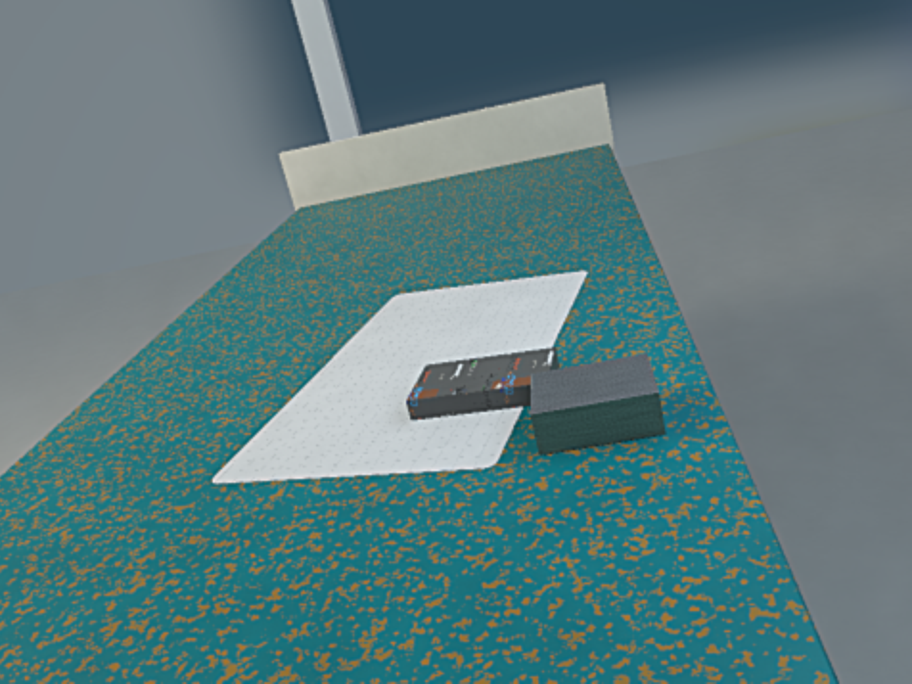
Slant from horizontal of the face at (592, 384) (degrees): 0
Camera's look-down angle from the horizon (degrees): 20
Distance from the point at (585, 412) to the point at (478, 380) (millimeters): 160
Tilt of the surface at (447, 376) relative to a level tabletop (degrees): 0
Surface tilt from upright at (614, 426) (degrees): 0
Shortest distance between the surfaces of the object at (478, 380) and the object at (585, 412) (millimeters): 13
